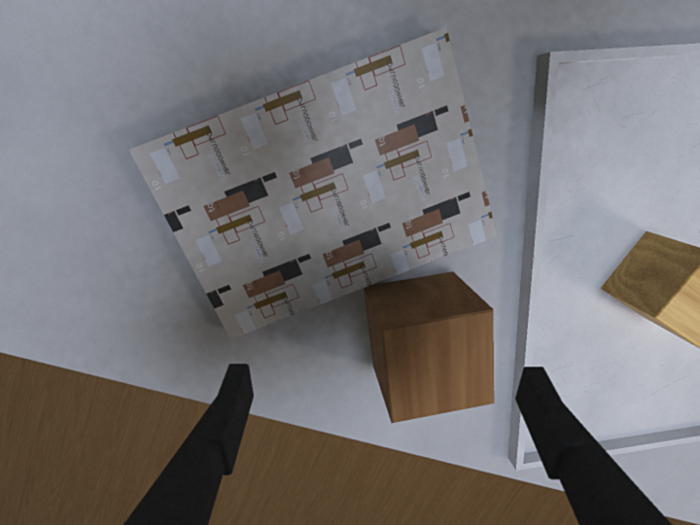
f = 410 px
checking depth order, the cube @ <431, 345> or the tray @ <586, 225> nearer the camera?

the cube

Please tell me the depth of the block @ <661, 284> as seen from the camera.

25 centimeters

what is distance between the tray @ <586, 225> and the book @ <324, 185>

17 centimeters

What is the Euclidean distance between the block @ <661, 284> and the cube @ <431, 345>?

15 centimeters

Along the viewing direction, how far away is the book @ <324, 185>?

23 centimeters

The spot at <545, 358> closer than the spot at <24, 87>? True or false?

false

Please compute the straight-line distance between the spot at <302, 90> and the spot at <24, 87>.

14 centimeters

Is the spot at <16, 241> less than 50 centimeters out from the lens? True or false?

true

